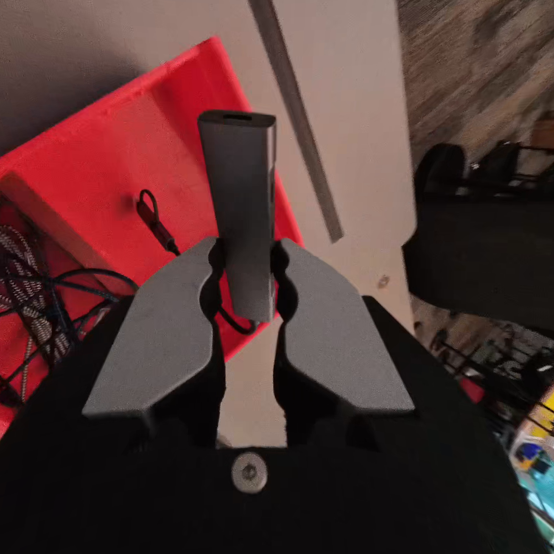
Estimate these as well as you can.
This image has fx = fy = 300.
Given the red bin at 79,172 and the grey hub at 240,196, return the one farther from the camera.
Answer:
red bin
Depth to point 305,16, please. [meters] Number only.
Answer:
0.284
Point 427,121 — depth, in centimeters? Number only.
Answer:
157.5
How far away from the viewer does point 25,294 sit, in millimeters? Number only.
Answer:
234
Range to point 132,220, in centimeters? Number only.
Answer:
26.9
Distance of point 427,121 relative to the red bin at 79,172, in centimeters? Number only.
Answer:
177.8
